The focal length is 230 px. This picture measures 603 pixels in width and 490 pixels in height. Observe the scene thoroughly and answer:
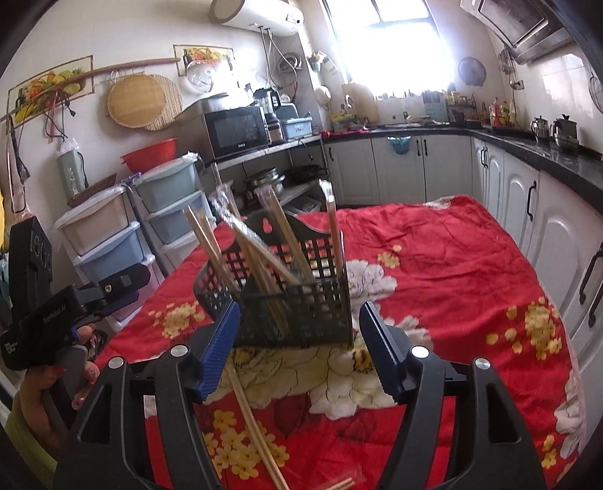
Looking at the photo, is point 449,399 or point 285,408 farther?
point 285,408

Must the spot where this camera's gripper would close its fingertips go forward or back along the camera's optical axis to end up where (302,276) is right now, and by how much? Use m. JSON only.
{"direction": "forward", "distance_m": 0.133}

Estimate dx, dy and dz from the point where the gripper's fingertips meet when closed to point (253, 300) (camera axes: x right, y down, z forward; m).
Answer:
(-0.050, 0.019, 0.111)

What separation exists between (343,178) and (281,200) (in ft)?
2.418

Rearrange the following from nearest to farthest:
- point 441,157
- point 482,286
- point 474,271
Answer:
point 482,286
point 474,271
point 441,157

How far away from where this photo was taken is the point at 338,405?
0.625ft

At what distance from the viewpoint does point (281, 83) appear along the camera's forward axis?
181.4cm

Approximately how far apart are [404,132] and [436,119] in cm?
57.2

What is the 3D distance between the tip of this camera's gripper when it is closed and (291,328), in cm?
14.1

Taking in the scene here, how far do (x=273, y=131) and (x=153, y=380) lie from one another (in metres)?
1.543

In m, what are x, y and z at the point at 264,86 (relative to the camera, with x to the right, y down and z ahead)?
(-0.312, -1.427, 1.664)

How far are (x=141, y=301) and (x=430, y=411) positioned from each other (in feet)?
3.456

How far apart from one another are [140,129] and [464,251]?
146.1 centimetres

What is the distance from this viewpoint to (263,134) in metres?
1.222

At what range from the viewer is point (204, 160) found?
1046 mm

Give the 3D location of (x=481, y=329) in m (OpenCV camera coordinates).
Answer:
(0.214, 0.096, 0.197)

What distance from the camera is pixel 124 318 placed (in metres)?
0.732

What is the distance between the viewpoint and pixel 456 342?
0.199m

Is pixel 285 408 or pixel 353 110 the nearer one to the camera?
pixel 285 408

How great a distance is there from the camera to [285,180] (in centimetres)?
182.5

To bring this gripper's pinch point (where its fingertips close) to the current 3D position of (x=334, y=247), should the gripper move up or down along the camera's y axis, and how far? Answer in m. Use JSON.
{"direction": "up", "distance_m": 0.037}

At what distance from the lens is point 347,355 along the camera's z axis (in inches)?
9.07

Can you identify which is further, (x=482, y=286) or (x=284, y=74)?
(x=284, y=74)

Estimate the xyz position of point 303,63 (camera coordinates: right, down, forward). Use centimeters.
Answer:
(3.7, -177.2, 170.0)

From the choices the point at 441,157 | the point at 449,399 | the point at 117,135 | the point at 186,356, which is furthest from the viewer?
the point at 441,157

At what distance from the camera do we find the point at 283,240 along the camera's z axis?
0.899ft

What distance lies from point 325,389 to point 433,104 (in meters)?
2.333
